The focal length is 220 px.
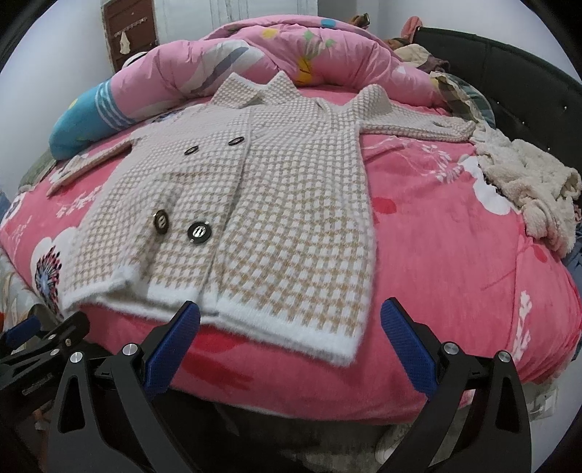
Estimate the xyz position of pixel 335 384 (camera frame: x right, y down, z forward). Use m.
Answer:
(0.039, 0.121, 0.158)

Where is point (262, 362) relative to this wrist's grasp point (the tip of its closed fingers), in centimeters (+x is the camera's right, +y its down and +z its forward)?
(-2.3, 6.6, 3.9)

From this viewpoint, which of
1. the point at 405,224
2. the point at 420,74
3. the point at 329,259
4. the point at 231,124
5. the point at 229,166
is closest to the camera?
the point at 329,259

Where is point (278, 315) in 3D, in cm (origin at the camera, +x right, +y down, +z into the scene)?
(-0.9, 6.1, 17.6)

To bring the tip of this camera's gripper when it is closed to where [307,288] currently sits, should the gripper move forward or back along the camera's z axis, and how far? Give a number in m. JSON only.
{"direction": "forward", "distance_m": 0.061}

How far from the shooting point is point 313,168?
11.07 inches

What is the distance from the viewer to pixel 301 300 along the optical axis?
0.18m

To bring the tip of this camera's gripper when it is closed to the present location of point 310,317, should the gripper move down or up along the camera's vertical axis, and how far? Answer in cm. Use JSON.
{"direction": "down", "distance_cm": 2.5}

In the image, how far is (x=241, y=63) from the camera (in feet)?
1.85

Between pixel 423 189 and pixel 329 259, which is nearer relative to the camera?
pixel 329 259

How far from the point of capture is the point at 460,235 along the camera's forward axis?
228 millimetres

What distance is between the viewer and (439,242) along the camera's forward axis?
0.22 meters

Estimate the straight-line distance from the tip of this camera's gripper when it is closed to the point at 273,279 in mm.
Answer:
67

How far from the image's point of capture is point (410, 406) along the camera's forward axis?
0.14 m

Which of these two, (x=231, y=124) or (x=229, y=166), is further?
(x=231, y=124)

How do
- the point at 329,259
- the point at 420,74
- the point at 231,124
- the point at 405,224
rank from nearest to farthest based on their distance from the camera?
1. the point at 329,259
2. the point at 405,224
3. the point at 231,124
4. the point at 420,74

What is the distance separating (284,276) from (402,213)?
0.17m

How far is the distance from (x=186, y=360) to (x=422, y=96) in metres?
0.92

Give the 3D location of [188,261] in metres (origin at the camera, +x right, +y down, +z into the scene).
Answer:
(-0.098, 0.021, 0.203)

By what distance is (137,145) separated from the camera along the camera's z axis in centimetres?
39.1

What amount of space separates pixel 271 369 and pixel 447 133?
596 mm

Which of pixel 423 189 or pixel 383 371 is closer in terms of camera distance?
pixel 383 371

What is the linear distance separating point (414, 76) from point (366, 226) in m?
0.71

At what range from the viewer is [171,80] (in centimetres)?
56.1

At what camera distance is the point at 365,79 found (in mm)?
582

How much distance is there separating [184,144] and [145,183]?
0.12 meters

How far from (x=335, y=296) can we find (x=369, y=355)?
2.39 inches
